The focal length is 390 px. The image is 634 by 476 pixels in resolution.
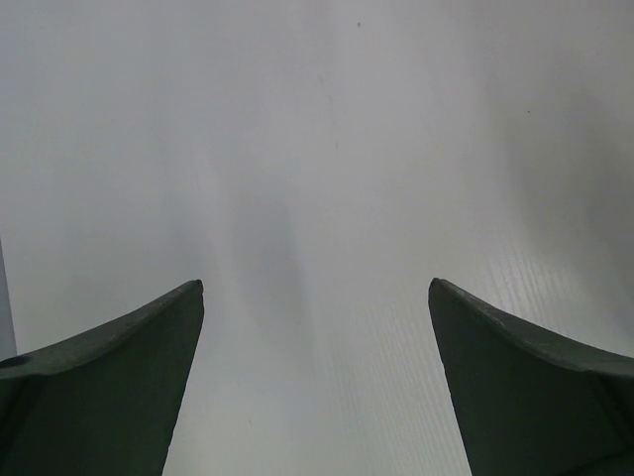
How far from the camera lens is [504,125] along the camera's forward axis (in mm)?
291

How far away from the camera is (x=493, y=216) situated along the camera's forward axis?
285 millimetres

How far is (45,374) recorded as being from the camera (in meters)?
0.07

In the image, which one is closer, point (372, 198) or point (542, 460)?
point (542, 460)

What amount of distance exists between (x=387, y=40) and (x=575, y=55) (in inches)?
5.57

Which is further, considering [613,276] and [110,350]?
[613,276]

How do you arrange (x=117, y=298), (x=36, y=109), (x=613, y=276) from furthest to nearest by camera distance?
(x=36, y=109)
(x=117, y=298)
(x=613, y=276)

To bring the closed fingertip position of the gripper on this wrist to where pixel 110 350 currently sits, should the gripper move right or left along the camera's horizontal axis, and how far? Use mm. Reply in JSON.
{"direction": "left", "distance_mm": 44}

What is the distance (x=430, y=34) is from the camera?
304 millimetres

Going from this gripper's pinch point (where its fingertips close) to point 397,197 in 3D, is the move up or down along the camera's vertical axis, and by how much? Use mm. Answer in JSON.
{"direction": "up", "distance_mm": 50}

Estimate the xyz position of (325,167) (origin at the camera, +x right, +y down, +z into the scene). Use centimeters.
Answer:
(0.4, -5.8, 30.2)

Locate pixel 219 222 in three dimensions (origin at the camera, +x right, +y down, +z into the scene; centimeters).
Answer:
(-8.0, -1.5, 30.7)

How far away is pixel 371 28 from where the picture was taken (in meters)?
0.31

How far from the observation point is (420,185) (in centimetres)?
29.3

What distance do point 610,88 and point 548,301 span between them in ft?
0.54

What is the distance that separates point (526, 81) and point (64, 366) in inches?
13.15

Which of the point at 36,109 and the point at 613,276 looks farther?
the point at 36,109

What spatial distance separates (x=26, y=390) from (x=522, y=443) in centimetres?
9.4

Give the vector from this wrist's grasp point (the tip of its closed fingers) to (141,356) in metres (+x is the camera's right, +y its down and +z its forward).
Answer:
(-0.044, 0.012, -0.052)

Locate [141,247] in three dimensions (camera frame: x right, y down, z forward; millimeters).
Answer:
(-145, 5, 312)

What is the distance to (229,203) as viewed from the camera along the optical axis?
1.009 ft

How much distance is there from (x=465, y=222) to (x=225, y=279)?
187mm

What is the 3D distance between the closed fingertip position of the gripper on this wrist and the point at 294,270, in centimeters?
14.9

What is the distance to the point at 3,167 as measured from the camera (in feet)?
1.09

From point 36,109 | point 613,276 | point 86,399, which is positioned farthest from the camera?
point 36,109

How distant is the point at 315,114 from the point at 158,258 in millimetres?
170

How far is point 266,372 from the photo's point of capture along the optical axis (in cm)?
29.2
